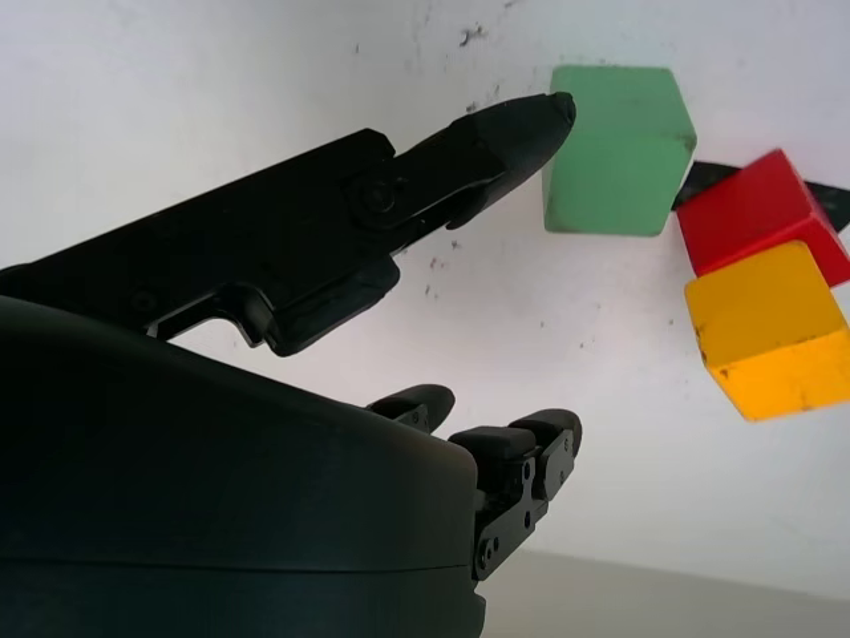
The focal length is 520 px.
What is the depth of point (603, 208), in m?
0.205
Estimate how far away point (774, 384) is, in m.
0.199
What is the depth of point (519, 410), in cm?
42.3
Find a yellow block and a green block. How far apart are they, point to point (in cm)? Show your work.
Yellow block: at (765, 313), depth ≈ 19.4 cm
Green block: at (612, 180), depth ≈ 19.6 cm
Offset across the image ≈ 7.6 cm
Depth offset = 19.6 − 19.4 = 0.2 cm
Straight-line distance = √(offset across the image² + depth offset²) = √(7.6² + 0.2²) = 7.6 cm
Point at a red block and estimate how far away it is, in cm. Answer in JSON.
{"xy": [760, 209], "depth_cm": 21.5}
